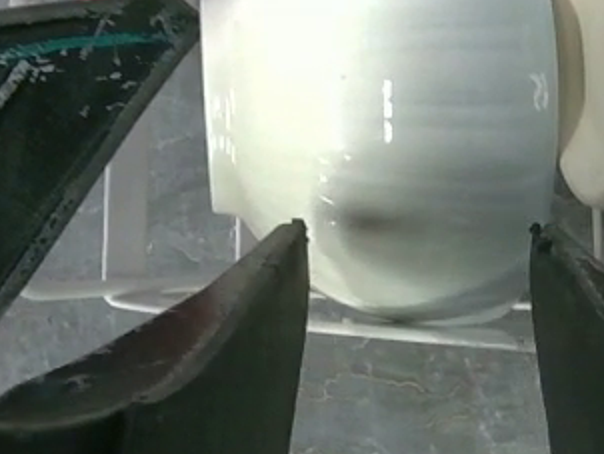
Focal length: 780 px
Estimate the camera's range to the spot at (133, 441).
Maybe 6.5 cm.
depth of the spot at (179, 105)
Estimated at 41.2 cm.
Estimate the camera's range to the spot at (361, 159).
It's 14.6 cm away.
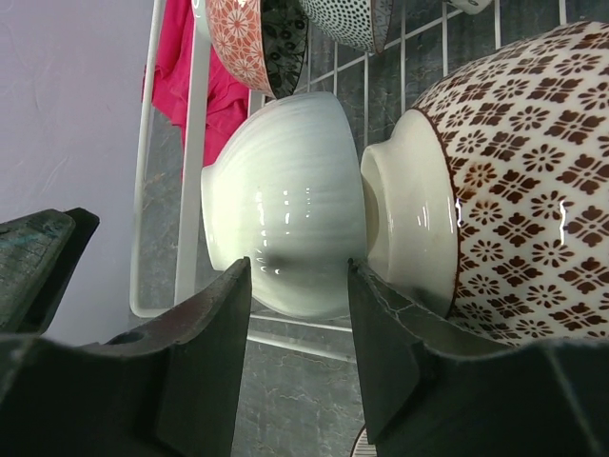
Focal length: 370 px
Estimate the camera's range to the spot at (296, 273).
Maybe 14.8 cm.
depth of the spot at (493, 406)
Estimated at 4.4 cm.
Estimate the camera's range to the spot at (410, 208).
It's 10.4 cm away.
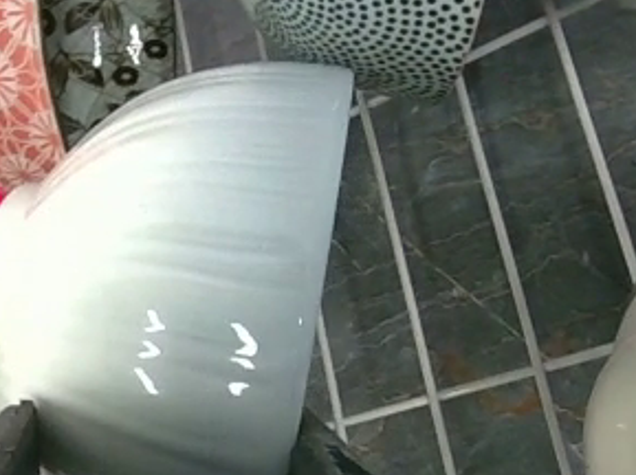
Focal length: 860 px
Estimate the camera's range to the spot at (60, 348).
Maybe 13.5 cm.
depth of the spot at (166, 359)
Estimated at 12.9 cm.
Estimate the camera's range to the spot at (353, 271).
It's 28.6 cm away.
